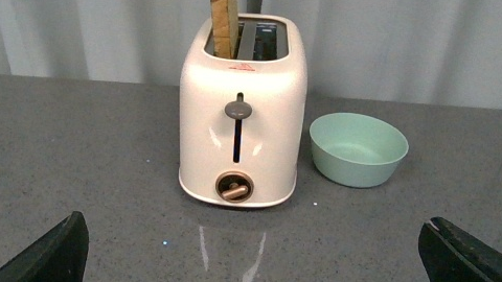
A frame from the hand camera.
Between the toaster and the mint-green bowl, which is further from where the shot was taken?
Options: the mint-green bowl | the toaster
the mint-green bowl
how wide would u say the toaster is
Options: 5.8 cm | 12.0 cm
12.0 cm
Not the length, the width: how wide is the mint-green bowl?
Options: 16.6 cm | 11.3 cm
11.3 cm
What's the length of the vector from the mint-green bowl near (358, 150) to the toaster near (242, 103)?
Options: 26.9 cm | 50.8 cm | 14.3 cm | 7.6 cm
26.9 cm
